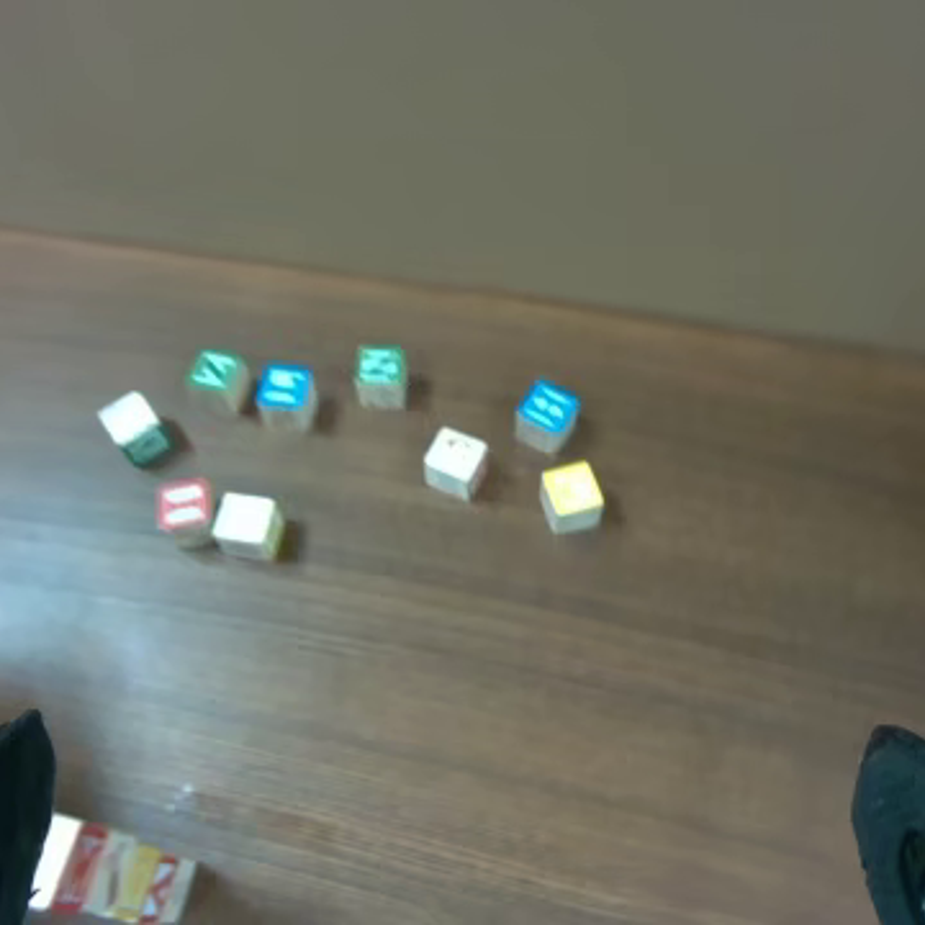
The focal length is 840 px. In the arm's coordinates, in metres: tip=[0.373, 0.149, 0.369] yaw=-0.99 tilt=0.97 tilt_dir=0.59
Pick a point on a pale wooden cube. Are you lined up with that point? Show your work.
Pale wooden cube: at (247, 528)
Going straight down, the gripper lands at: (463, 915)
Error right in the image ≈ -0.130 m
Error up in the image ≈ 0.203 m
Image right, in the arm's axes = (cos(yaw), sin(yaw)) = (cos(-0.99), sin(-0.99)) = (0.549, -0.836)
Image up, in the arm's axes = (-sin(yaw), cos(yaw)) = (0.836, 0.549)
Move = error right × image right + error up × image up = -0.130 × (0.549, -0.836) + 0.203 × (0.836, 0.549) = (0.098, 0.220) m
Goal = tip + move = (0.373, 0.149) + (0.098, 0.220) = (0.471, 0.369) m
Distance to move = √(0.098² + 0.220²) = 0.241 m
Lined up (within 0.02 m)? 0.241 ≥ 0.02, so no
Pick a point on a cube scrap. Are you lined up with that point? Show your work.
Cube scrap: at (574, 502)
Going straight down, the gripper lands at: (463, 915)
Error right in the image ≈ 0.066 m
Error up in the image ≈ 0.219 m
Image right, in the arm's axes = (cos(yaw), sin(yaw)) = (cos(-0.99), sin(-0.99)) = (0.549, -0.836)
Image up, in the arm's axes = (-sin(yaw), cos(yaw)) = (0.836, 0.549)
Move = error right × image right + error up × image up = 0.066 × (0.549, -0.836) + 0.219 × (0.836, 0.549) = (0.219, 0.065) m
Goal = tip + move = (0.373, 0.149) + (0.219, 0.065) = (0.592, 0.214) m
Distance to move = √(0.219² + 0.065²) = 0.228 m
Lined up (within 0.02 m)? 0.228 ≥ 0.02, so no
